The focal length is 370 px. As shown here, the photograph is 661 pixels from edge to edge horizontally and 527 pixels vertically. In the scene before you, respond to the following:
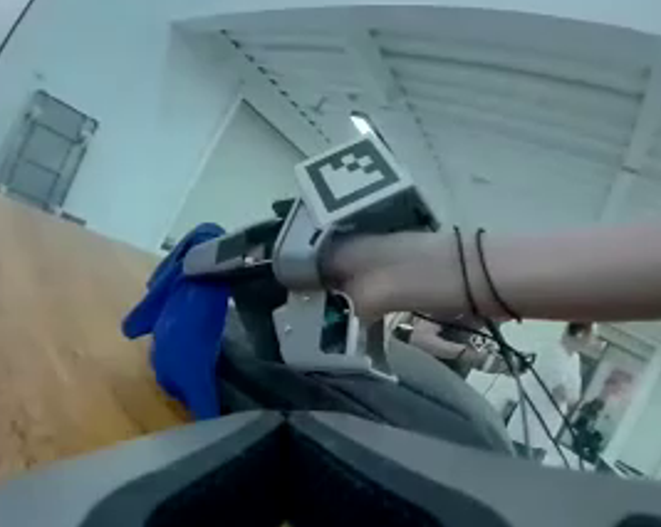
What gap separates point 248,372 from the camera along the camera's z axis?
33.8 centimetres

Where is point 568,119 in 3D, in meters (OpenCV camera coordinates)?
(1.722, -0.979, 2.375)

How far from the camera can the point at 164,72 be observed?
10.825 feet

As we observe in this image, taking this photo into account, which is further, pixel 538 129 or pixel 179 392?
pixel 538 129

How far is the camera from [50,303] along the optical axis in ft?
1.206

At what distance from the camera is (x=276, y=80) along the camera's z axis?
4.181m

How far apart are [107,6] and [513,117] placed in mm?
3675

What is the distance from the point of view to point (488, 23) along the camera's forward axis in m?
1.641

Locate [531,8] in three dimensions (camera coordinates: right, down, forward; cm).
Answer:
(97.0, -115.0, 143.3)

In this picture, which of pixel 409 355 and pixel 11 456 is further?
pixel 409 355

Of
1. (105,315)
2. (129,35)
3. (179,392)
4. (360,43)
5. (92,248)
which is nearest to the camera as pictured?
(179,392)

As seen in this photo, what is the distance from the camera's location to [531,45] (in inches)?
75.83

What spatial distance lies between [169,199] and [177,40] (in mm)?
1762

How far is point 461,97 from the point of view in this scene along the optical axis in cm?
281.4

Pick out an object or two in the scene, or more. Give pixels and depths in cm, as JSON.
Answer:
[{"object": "cloth", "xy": [181, 315], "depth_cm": 30.7}]

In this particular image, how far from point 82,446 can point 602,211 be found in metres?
4.075

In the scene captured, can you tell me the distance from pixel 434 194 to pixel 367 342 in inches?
195.27

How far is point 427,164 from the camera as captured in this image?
13.856 feet
